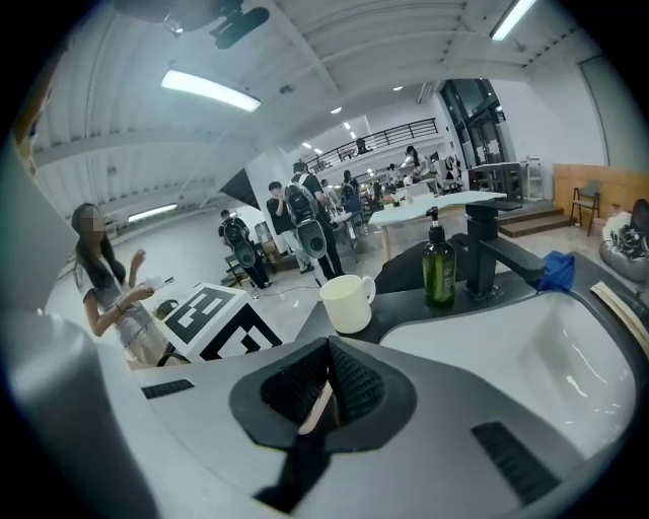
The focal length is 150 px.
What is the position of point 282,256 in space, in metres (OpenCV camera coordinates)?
(-1.162, -0.137, 3.919)

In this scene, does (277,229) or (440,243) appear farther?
(277,229)

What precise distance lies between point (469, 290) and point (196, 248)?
6.033 meters

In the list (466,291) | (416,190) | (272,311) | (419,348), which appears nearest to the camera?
(419,348)

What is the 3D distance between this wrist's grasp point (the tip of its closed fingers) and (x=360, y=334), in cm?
22.0

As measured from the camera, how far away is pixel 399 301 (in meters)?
0.338

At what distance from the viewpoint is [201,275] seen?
4.196m

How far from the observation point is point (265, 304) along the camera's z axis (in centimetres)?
248.6

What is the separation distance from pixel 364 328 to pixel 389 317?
0.195 feet

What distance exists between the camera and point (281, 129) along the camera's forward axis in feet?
7.971

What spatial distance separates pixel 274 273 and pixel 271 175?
7.975ft

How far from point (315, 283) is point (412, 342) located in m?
2.369

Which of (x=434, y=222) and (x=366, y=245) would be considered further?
(x=366, y=245)

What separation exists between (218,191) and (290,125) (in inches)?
113.64

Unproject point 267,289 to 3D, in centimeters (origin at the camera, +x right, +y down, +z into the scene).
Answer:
(-126.3, 57.6, 310.5)

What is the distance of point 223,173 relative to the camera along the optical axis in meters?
3.131

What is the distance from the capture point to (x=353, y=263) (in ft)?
9.141

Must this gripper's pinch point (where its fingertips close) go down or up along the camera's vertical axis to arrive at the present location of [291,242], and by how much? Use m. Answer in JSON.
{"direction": "up", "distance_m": 0.438}

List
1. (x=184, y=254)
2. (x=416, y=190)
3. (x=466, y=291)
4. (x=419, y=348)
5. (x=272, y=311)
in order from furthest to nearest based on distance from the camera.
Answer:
(x=184, y=254) → (x=416, y=190) → (x=272, y=311) → (x=466, y=291) → (x=419, y=348)

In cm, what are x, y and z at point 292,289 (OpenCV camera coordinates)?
(-61.0, 48.4, 267.0)

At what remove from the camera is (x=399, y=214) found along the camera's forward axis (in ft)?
4.955

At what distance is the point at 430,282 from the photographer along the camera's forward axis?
26.3 centimetres

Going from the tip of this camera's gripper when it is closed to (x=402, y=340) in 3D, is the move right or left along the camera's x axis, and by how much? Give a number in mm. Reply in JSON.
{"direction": "right", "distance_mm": 142}

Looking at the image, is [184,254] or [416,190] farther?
[184,254]

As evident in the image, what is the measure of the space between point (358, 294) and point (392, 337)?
10.5 centimetres

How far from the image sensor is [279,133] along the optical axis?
2477 millimetres

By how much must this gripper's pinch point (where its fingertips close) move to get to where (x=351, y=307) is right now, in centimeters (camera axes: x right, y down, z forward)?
(5.0, 2.8, 15.7)
